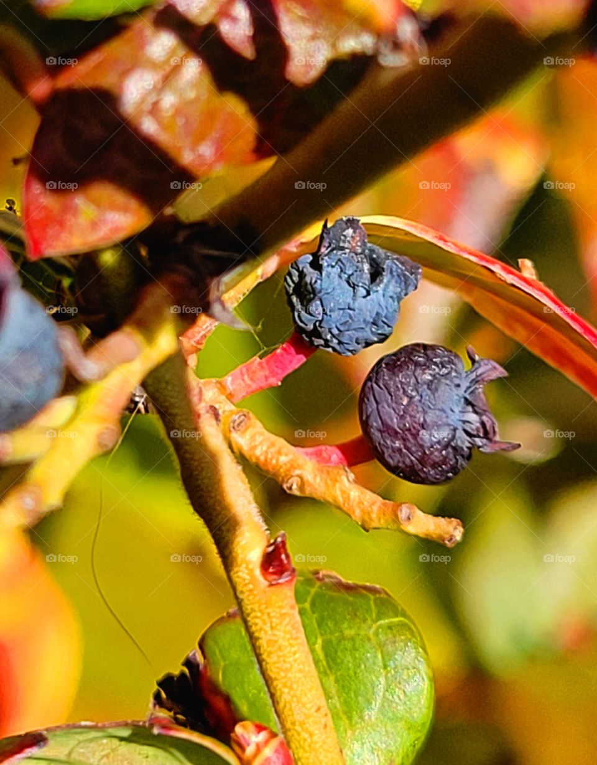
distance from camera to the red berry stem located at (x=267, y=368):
8.6 cm
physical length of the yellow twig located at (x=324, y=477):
2.0 cm
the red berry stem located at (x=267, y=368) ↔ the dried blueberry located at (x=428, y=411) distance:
1.2 cm
